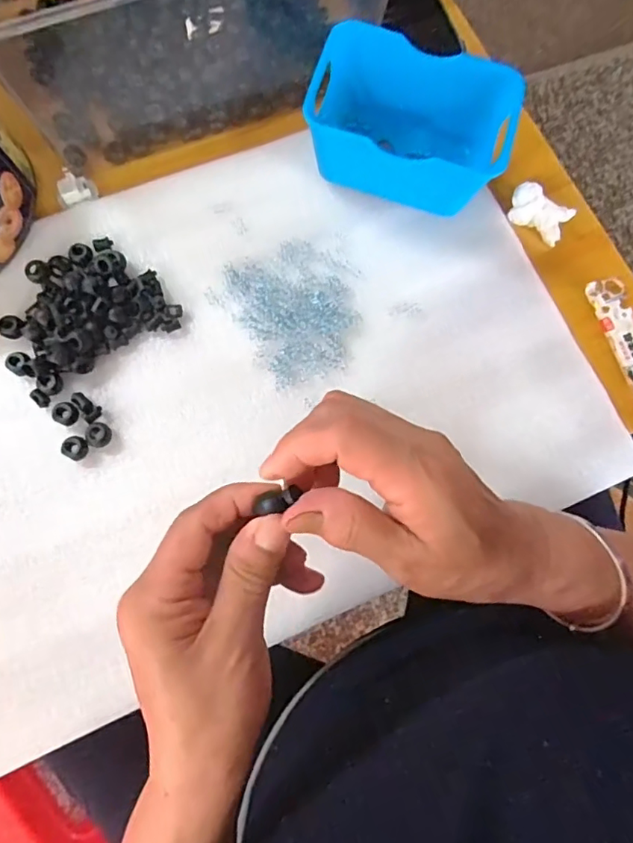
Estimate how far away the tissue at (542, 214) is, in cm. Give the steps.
Edge pixels: (514, 189), (567, 222)
Actual size ~ 5.3 cm
Apparent size = sqrt((567 - 514)**2 + (222 - 189)**2) = 62 px
Focal length ~ 520 px
Depth = focal length * actual size / apparent size = 520 * 5.3 / 62 = 44.5 cm
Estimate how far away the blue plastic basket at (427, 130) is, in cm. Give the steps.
Edge pixels: (306, 91), (511, 152)
Actual size ~ 16.8 cm
Apparent size = sqrt((511 - 306)**2 + (152 - 91)**2) = 214 px
Depth = focal length * actual size / apparent size = 520 * 16.8 / 214 = 40.8 cm
